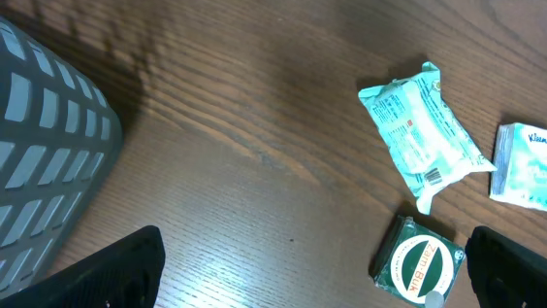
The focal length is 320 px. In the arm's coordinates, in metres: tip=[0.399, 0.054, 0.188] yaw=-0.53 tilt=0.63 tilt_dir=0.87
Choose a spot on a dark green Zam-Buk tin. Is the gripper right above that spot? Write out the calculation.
Dark green Zam-Buk tin: pixel (419, 259)
Where the gripper would land: (285, 205)
Offset right in the image ≈ 0.114 m
Offset up in the image ≈ -0.044 m
Image right, in the arm's axes = (cos(yaw), sin(yaw)) = (cos(-0.53), sin(-0.53)) = (0.863, -0.506)
Image up, in the arm's axes = (-sin(yaw), cos(yaw)) = (0.506, 0.863)
Move = offset right × image right + offset up × image up = 0.114 × (0.863, -0.506) + (-0.044) × (0.506, 0.863) = (0.076, -0.096) m
Target = tip + move = (0.399, 0.054) + (0.076, -0.096) = (0.475, -0.042) m
Length of the move = √(0.076² + (-0.096)²) = 0.122 m
Lined up (within 0.02 m)? 0.122 ≥ 0.02, so no
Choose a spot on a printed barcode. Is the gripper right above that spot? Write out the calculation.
Printed barcode: pixel (434, 177)
Where the gripper would land: (285, 205)
Offset right in the image ≈ 0.126 m
Offset up in the image ≈ 0.026 m
Image right, in the arm's axes = (cos(yaw), sin(yaw)) = (cos(-0.53), sin(-0.53)) = (0.863, -0.506)
Image up, in the arm's axes = (-sin(yaw), cos(yaw)) = (0.506, 0.863)
Move = offset right × image right + offset up × image up = 0.126 × (0.863, -0.506) + 0.026 × (0.506, 0.863) = (0.122, -0.041) m
Target = tip + move = (0.399, 0.054) + (0.122, -0.041) = (0.521, 0.013) m
Length of the move = √(0.122² + (-0.041)²) = 0.129 m
Lined up (within 0.02 m)? 0.129 ≥ 0.02, so no
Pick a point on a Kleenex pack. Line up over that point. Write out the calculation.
Kleenex pack: pixel (529, 146)
Where the gripper would land: (285, 205)
Offset right in the image ≈ 0.220 m
Offset up in the image ≈ 0.055 m
Image right, in the arm's axes = (cos(yaw), sin(yaw)) = (cos(-0.53), sin(-0.53)) = (0.863, -0.506)
Image up, in the arm's axes = (-sin(yaw), cos(yaw)) = (0.506, 0.863)
Move = offset right × image right + offset up × image up = 0.220 × (0.863, -0.506) + 0.055 × (0.506, 0.863) = (0.218, -0.064) m
Target = tip + move = (0.399, 0.054) + (0.218, -0.064) = (0.617, -0.010) m
Length of the move = √(0.218² + (-0.064)²) = 0.227 m
Lined up already (within 0.02 m)? 0.227 ≥ 0.02, so no
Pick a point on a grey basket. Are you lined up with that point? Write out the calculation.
Grey basket: pixel (61, 136)
Where the gripper would land: (285, 205)
Offset right in the image ≈ -0.133 m
Offset up in the image ≈ 0.044 m
Image right, in the arm's axes = (cos(yaw), sin(yaw)) = (cos(-0.53), sin(-0.53)) = (0.863, -0.506)
Image up, in the arm's axes = (-sin(yaw), cos(yaw)) = (0.506, 0.863)
Move = offset right × image right + offset up × image up = -0.133 × (0.863, -0.506) + 0.044 × (0.506, 0.863) = (-0.093, 0.105) m
Target = tip + move = (0.399, 0.054) + (-0.093, 0.105) = (0.306, 0.159) m
Length of the move = √((-0.093)² + 0.105²) = 0.140 m
Lined up (within 0.02 m)? 0.140 ≥ 0.02, so no
